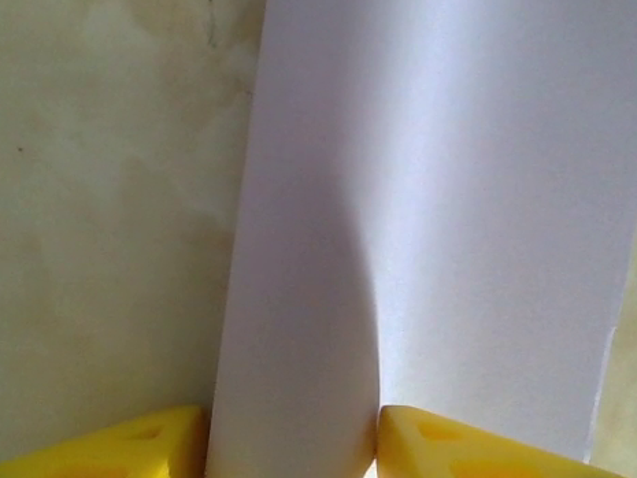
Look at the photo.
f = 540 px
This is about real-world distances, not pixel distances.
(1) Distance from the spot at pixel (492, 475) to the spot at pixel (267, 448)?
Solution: The actual distance between the spot at pixel (267, 448) and the spot at pixel (492, 475) is close to 32 millimeters.
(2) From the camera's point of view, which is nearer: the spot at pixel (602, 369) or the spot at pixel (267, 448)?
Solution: In this photo, of the spot at pixel (602, 369) and the spot at pixel (267, 448), the one closer to the camera is the spot at pixel (267, 448).
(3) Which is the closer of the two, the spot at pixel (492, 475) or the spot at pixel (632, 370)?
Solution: Of the spot at pixel (492, 475) and the spot at pixel (632, 370), the camera is closer to the spot at pixel (492, 475).
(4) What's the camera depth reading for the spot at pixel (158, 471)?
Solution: The spot at pixel (158, 471) is at a depth of 68 millimeters.
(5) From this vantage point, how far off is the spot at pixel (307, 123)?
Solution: The spot at pixel (307, 123) has a depth from the camera of 86 millimeters.
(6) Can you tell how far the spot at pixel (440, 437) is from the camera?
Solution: The spot at pixel (440, 437) is at a depth of 80 millimeters.
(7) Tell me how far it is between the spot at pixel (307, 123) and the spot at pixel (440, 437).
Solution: Taking depth into account, the spot at pixel (307, 123) and the spot at pixel (440, 437) are 52 millimeters apart.
